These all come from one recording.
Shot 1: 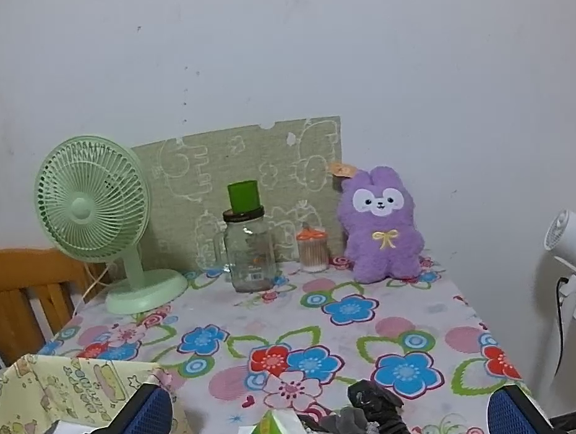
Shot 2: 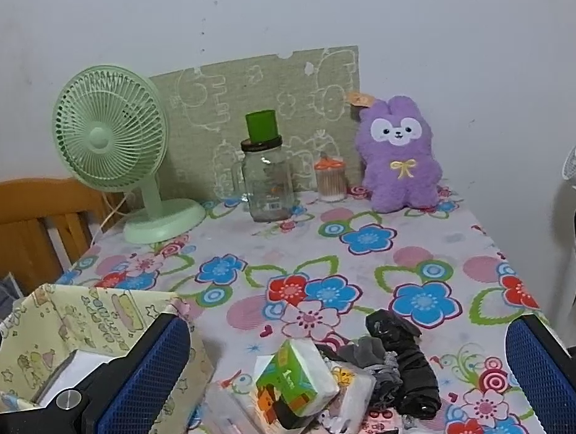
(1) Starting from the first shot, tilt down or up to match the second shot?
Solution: down
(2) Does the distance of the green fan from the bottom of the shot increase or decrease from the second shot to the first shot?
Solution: decrease
